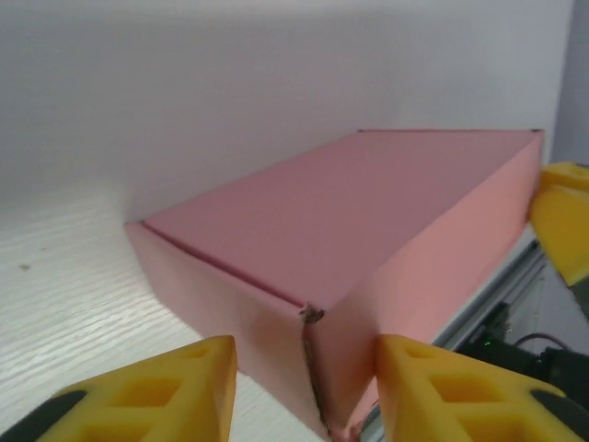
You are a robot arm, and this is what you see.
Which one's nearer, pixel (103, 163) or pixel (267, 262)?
pixel (267, 262)
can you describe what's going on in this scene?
a pink box with worn edges sits on a pale surface, seen close up from a gripper. yellow gripper fingers are at the bottom of the view, right by the near end of the box. there's another yellow piece at the right edge, with some dark things and a cable in the background.
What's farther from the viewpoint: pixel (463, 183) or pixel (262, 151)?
pixel (262, 151)
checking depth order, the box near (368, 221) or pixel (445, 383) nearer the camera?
pixel (445, 383)
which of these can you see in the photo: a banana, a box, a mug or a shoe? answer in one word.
box
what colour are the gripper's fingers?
they're yellow.
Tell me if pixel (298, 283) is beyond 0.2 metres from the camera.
no
